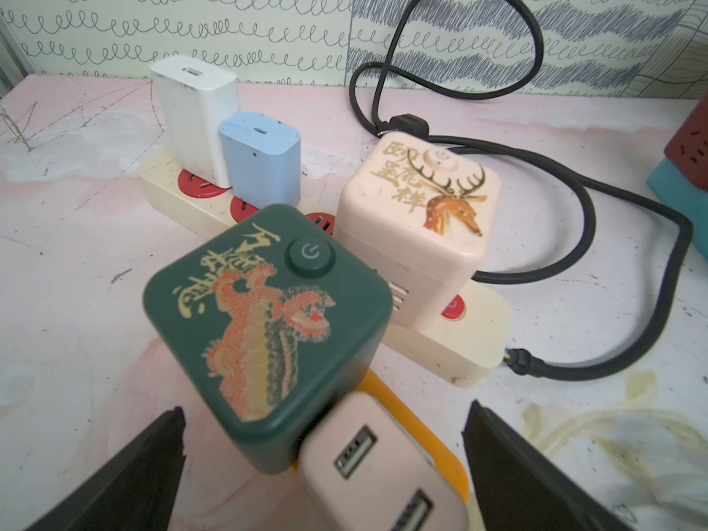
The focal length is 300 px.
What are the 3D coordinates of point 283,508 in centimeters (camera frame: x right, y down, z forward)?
(-3.0, 9.6, 12.6)

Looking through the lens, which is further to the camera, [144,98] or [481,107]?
[481,107]

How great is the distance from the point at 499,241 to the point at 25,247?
33.2 centimetres

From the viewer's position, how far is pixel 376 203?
0.355 ft

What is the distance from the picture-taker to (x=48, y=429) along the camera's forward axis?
0.416ft

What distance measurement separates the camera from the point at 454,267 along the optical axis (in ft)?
0.351

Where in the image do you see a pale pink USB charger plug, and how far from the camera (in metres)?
[367, 464], 0.076 metres

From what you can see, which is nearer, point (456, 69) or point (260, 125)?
point (260, 125)

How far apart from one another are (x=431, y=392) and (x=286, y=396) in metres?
0.119

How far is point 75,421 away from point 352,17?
1.350 ft

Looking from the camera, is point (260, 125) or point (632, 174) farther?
point (632, 174)

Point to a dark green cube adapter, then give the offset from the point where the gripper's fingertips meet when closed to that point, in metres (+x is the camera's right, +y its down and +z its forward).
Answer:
(266, 321), offset (-0.014, -0.035, -0.020)

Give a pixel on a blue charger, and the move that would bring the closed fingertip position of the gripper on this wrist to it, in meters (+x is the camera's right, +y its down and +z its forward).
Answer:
(262, 161), offset (-0.040, -0.099, 0.055)

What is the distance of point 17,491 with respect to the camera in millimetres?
114

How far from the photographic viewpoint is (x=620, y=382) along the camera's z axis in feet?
0.612

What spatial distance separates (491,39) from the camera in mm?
380

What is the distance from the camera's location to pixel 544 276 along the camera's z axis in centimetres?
20.9

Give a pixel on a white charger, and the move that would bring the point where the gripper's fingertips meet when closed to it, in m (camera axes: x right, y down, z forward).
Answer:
(194,114), offset (-0.078, -0.125, 0.057)

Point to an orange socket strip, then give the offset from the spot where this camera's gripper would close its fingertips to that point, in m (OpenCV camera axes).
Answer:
[436, 442], offset (0.041, 0.017, 0.027)

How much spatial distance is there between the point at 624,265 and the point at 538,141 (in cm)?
15.7

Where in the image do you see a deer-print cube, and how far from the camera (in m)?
[417, 216], 0.108 m

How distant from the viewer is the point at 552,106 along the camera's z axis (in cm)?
38.8

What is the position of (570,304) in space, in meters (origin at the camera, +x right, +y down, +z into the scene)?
(0.143, 0.024, 0.215)
